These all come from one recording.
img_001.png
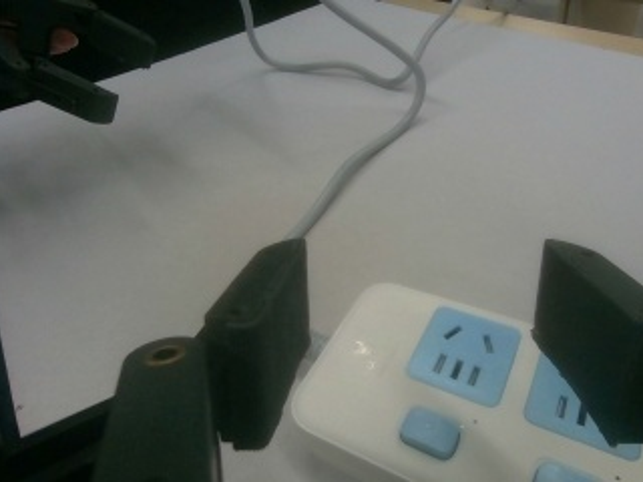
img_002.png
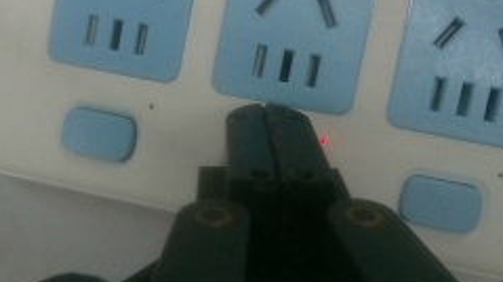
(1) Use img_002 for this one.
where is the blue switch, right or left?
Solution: left
